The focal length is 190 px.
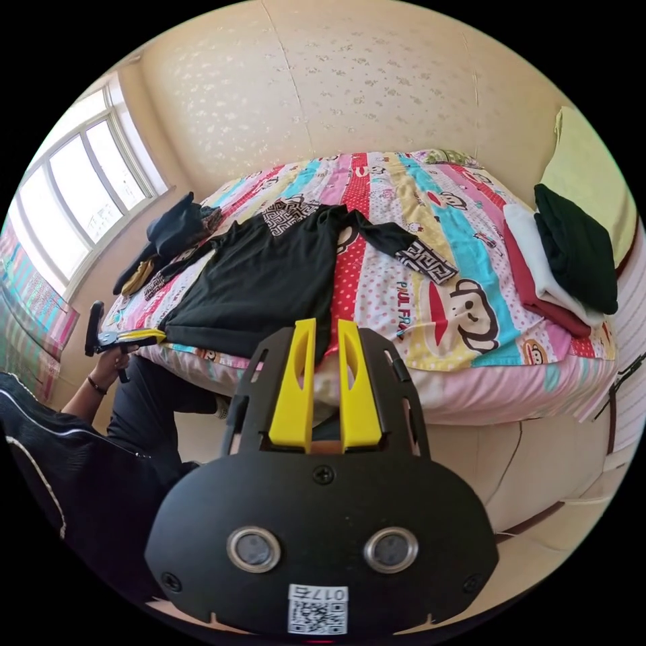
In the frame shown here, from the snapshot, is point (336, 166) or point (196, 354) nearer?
point (196, 354)

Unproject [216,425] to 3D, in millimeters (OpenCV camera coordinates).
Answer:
(-603, 543, 895)

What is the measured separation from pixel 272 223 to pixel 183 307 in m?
0.40

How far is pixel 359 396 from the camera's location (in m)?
0.07

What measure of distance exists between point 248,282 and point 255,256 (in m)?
0.11

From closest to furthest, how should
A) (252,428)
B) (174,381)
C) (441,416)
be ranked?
1. (252,428)
2. (441,416)
3. (174,381)

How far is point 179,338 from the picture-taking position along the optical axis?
36.9cm

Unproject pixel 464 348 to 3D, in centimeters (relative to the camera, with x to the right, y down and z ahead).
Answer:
(22.6, 2.8, 24.8)

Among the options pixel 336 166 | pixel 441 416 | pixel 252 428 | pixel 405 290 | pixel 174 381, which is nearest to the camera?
pixel 252 428

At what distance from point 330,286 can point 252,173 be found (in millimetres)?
1702

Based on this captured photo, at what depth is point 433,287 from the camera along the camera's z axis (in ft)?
1.08

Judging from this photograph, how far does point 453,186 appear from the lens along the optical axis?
0.58 meters

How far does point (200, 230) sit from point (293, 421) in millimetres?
905

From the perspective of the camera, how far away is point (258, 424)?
6.2 cm

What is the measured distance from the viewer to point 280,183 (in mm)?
877

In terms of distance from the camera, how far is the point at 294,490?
0.04 m

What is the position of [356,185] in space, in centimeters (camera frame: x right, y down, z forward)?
(15.5, -64.0, 68.3)

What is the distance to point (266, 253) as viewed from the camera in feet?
1.61

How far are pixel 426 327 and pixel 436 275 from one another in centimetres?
13.2

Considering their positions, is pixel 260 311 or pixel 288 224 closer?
pixel 260 311

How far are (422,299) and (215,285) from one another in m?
0.49

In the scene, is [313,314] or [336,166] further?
[336,166]

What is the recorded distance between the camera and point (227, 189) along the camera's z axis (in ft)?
3.87
